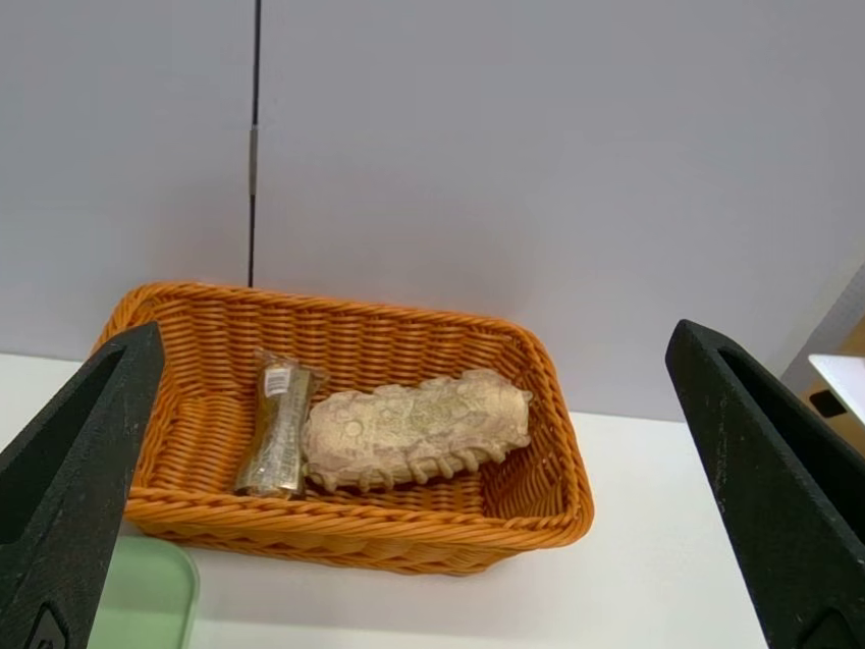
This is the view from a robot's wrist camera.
Input: Planning a pinch grasp: is the snack at (x=402, y=434) narrower than the 10 cm finger gap? Reply YES or NO.
Output: YES
Input: How far from the camera would you say the orange basket is? Tell me briefly.
Output: 33.6 cm from the camera.
Input: Estimate the camera's range to the snack at (x=402, y=434). Tell me briefly.
Output: Approximately 42.3 cm.
Input: From the image, estimate how long the snack at (x=402, y=434) really is. Tell me briefly.
Output: It's 14.3 cm long.
